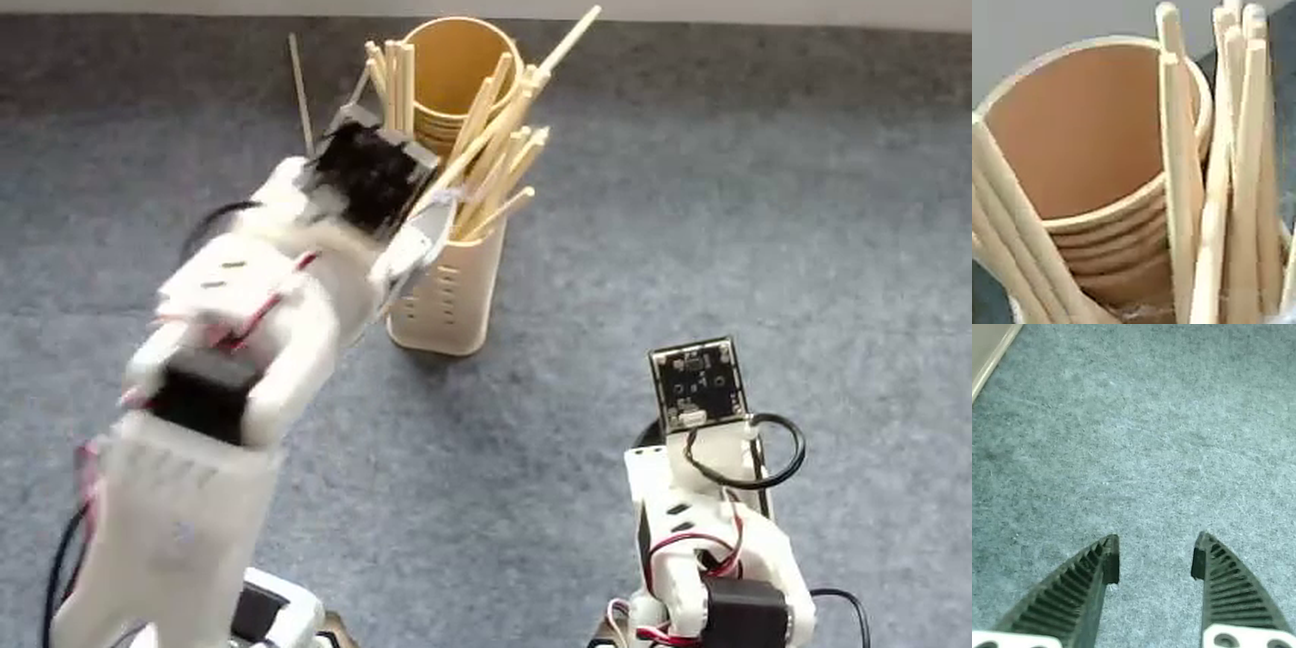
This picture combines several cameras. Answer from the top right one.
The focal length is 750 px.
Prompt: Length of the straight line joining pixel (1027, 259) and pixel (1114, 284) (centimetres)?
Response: ~3 cm

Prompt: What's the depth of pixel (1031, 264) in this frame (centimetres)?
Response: Roughly 19 cm from the viewpoint.

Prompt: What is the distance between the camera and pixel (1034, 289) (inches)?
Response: Depth: 8 in.

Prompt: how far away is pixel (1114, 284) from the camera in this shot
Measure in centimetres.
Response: Pixel (1114, 284) sits about 21 cm away.

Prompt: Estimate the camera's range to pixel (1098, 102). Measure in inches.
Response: The depth is 10 in.

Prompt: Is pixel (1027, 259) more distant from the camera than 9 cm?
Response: Yes

